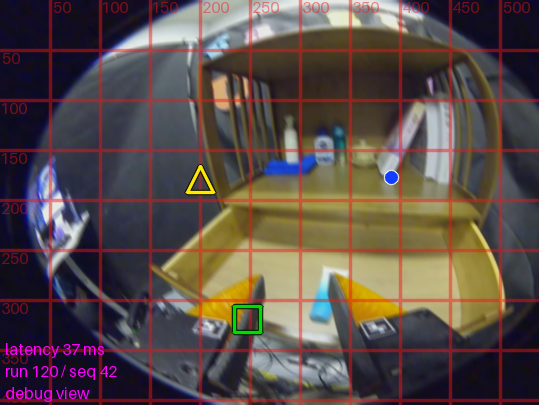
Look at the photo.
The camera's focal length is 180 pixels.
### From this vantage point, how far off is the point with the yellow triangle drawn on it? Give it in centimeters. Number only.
119.3

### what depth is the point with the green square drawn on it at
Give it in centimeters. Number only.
7.9

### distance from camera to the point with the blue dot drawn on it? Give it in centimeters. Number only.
36.7

